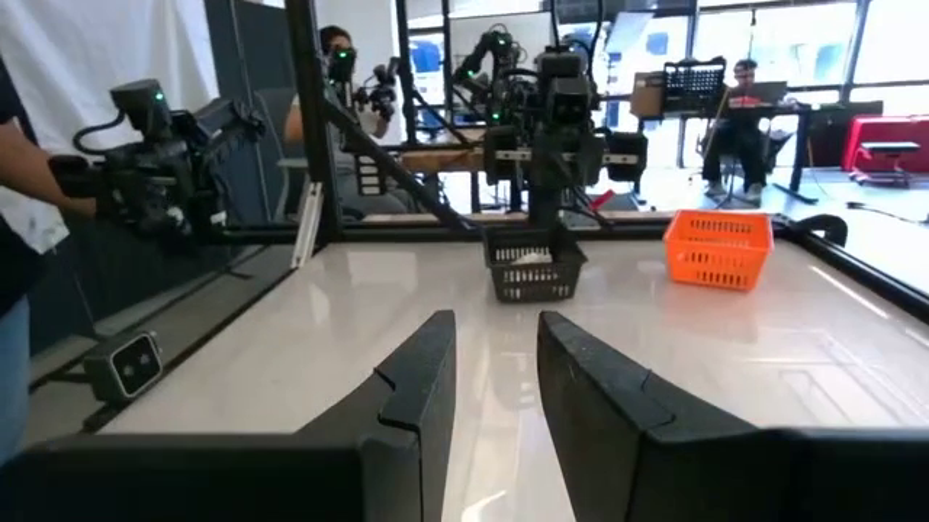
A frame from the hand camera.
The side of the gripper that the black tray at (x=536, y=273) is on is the right.
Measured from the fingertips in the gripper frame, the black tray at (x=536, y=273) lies 74 mm to the right, 142 mm down and 395 mm forward.
